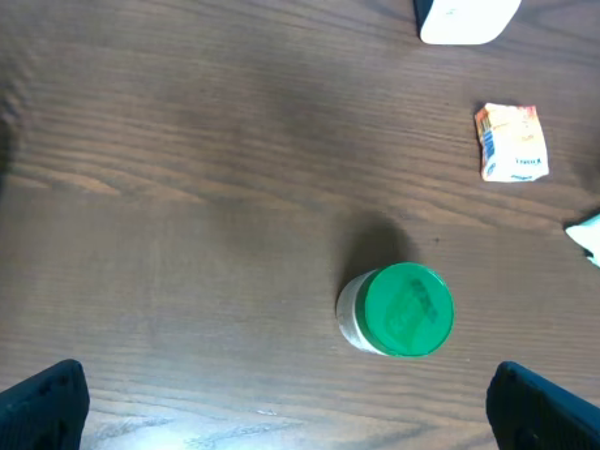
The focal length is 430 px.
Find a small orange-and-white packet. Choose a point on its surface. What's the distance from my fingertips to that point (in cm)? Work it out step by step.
Where the fingertips would meet: pixel (280, 385), depth ≈ 9.5 cm
Small orange-and-white packet: pixel (514, 154), depth ≈ 39.3 cm
Ahead = object depth - fingertip depth = 39.3 - 9.5 = 29.8 cm
Right of the fingertips ≈ 21.5 cm
Down from the fingertips ≈ -10.9 cm
Distance = √(ahead² + right² + down²) = √(29.8² + 21.5² + (-10.9)²) = 38.3 cm
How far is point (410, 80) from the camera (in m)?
0.430
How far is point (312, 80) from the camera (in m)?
0.416
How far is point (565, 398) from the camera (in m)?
0.073
